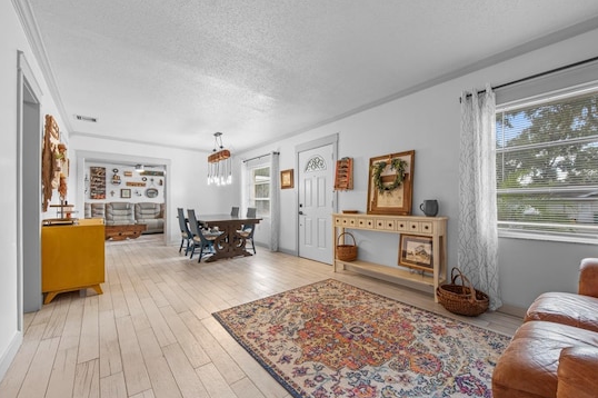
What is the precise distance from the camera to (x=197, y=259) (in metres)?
4.79

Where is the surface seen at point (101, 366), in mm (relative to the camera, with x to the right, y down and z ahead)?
(-1258, 1074, 1707)

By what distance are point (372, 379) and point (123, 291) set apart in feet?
9.68

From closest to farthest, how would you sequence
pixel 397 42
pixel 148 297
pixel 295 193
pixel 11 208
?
pixel 11 208
pixel 397 42
pixel 148 297
pixel 295 193

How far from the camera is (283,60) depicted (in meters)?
2.54

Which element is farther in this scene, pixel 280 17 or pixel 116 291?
pixel 116 291

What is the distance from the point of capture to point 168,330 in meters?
2.16

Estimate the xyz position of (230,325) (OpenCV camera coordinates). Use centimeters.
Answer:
(-57, 107, 221)

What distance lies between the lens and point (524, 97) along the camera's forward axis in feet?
7.43

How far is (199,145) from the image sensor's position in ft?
20.6

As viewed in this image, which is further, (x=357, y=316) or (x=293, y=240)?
(x=293, y=240)

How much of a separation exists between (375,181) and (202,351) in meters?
2.71

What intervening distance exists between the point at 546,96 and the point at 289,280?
3.29 meters

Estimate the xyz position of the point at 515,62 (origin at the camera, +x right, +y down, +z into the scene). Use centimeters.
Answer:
(202, -127, 232)

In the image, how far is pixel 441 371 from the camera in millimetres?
1556

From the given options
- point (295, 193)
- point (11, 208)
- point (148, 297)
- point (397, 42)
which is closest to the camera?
point (11, 208)

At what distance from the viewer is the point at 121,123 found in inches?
183

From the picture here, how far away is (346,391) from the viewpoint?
4.66 ft

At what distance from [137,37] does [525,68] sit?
11.2 ft

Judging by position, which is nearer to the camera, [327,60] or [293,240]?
[327,60]

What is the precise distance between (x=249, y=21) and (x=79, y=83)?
2454 millimetres

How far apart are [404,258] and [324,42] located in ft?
8.28

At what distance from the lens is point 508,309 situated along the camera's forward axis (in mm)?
2313
